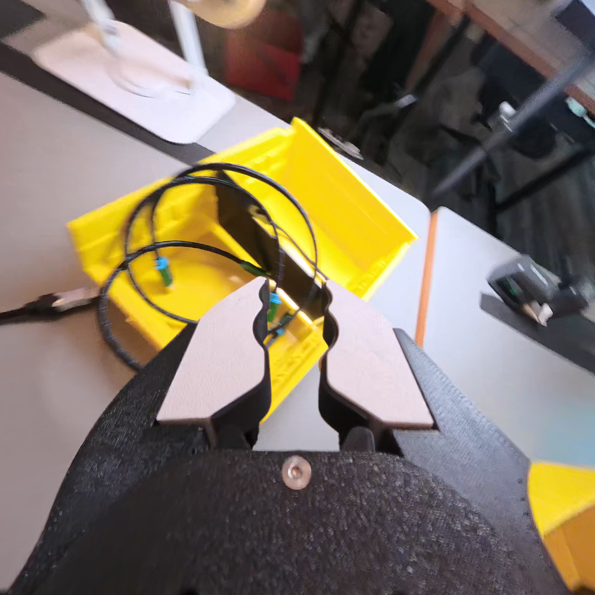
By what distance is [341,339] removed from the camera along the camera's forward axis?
0.288 feet

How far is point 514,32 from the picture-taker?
38.88 inches

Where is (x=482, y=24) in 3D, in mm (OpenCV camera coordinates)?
(720, -1060, 969)

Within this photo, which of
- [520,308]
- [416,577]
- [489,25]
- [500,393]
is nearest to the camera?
[416,577]

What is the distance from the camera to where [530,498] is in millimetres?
269

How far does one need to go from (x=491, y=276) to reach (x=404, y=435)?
52.8cm

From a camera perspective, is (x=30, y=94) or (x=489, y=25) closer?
(x=30, y=94)

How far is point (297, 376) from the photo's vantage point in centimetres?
20.8

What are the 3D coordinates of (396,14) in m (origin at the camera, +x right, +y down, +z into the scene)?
(0.420, -1.200, 1.058)

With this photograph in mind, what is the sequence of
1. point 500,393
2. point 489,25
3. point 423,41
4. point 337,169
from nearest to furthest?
1. point 337,169
2. point 500,393
3. point 489,25
4. point 423,41

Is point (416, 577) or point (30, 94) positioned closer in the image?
point (416, 577)

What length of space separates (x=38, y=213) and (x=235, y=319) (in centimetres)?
33.8

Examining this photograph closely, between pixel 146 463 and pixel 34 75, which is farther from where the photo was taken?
pixel 34 75

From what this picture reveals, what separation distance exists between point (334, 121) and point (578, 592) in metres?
2.055

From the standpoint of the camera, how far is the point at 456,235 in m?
0.484

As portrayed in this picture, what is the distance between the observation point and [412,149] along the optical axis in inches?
72.63

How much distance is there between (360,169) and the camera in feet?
1.585

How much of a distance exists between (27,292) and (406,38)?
2.044 meters

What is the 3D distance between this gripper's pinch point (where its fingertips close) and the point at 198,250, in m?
0.224

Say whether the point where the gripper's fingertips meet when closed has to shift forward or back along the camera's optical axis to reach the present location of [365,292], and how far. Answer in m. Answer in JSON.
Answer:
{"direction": "forward", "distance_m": 0.118}

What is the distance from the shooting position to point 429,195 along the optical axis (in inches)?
20.35

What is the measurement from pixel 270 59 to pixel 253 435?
1785mm

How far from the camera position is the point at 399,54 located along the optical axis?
146.8 centimetres

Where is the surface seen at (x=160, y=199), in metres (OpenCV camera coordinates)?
(-0.130, -0.093, 0.237)

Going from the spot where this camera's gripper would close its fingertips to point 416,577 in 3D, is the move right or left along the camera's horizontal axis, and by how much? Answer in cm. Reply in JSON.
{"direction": "right", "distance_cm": 1.9}

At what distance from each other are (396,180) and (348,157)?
0.356m

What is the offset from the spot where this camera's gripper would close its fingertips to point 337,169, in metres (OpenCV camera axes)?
(0.053, -0.156, 0.176)
